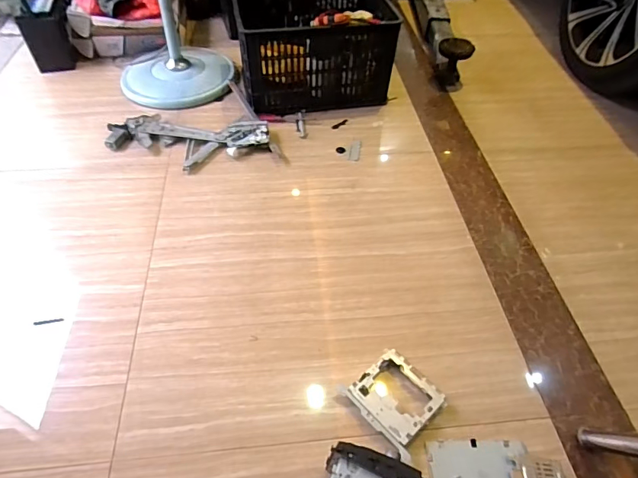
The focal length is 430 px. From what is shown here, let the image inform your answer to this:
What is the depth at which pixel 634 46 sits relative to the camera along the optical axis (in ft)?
4.30

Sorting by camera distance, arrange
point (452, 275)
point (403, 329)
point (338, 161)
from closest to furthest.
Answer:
point (403, 329) < point (452, 275) < point (338, 161)

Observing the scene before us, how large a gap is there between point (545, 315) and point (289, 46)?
102.4 cm

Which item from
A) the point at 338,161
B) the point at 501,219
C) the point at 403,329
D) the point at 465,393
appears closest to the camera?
the point at 465,393

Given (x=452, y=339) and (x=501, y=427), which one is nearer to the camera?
(x=501, y=427)

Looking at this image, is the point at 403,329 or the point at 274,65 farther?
the point at 274,65

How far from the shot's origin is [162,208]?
1.16m

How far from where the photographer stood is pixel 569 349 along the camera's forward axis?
91.8 cm

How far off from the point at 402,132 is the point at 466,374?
802 mm

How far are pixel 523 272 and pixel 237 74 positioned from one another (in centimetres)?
119.3

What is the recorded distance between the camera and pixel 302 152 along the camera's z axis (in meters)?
1.31

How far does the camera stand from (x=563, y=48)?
1637 millimetres

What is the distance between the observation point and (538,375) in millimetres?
869

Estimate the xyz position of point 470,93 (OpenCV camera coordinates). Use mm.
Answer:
(539, -519, 1528)

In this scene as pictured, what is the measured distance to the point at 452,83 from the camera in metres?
1.57

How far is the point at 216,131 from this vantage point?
1.35 meters

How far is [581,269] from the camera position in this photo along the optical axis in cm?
103.3

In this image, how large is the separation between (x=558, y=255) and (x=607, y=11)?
0.94 m

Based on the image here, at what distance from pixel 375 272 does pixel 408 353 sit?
21.1 centimetres

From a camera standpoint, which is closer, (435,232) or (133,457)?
(133,457)

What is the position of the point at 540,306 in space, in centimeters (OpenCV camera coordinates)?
(50.6, 15.5, 98.5)

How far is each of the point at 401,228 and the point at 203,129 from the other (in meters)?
0.71

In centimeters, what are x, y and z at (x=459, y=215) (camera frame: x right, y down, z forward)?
(37.6, -6.2, 115.2)
